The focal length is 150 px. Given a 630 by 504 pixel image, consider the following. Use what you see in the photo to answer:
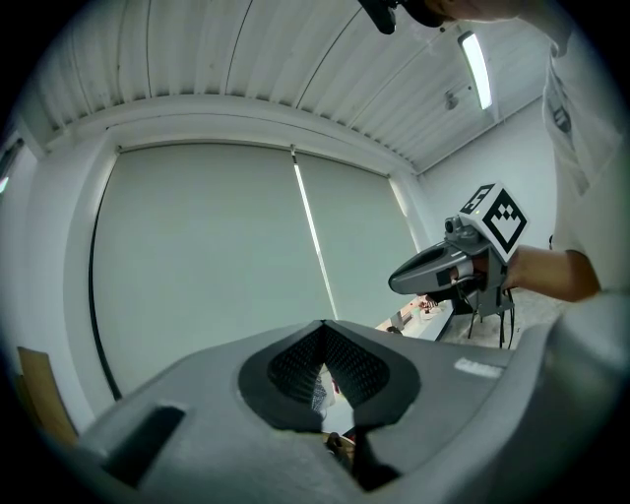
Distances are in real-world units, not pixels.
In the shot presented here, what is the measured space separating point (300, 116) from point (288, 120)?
137 millimetres

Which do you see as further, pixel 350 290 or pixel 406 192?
pixel 406 192

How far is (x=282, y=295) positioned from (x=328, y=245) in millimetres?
555

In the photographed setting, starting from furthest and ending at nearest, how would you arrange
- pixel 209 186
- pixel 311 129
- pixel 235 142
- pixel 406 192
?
pixel 406 192, pixel 311 129, pixel 235 142, pixel 209 186

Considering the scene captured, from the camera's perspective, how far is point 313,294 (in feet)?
3.440

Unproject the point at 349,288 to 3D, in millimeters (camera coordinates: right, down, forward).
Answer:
(274, 327, 1218)

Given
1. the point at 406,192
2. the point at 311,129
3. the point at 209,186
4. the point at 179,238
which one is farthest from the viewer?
the point at 406,192

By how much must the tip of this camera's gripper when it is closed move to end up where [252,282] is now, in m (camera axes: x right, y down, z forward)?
(-0.421, 0.149, 0.780)

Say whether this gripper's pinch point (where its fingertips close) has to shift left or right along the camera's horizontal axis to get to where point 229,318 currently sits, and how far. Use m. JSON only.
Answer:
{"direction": "left", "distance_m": 0.532}

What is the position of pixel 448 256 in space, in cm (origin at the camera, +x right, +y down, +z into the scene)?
(16.2, 0.8, 14.9)

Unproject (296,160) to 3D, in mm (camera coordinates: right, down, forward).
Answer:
(-207, -895, 1350)

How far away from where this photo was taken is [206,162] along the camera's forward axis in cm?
93.0

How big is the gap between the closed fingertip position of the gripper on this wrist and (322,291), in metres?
1.010

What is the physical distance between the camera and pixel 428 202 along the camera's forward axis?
96.88 inches

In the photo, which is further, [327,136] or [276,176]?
[327,136]

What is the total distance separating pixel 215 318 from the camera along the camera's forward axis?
2.399ft

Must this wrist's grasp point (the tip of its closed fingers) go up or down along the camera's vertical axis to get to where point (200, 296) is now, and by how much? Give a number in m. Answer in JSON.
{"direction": "down", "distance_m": 0.223}

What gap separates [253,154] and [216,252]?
3.087 feet

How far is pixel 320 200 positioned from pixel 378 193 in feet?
3.442

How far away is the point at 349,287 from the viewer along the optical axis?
4.008 ft

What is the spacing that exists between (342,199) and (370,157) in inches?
38.91

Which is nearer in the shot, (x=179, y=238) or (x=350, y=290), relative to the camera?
(x=179, y=238)

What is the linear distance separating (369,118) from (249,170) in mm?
1643

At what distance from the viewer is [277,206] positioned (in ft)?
3.660

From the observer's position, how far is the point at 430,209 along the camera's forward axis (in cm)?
238.7

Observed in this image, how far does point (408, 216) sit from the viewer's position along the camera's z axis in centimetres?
208.5

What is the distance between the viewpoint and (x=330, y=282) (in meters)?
1.148
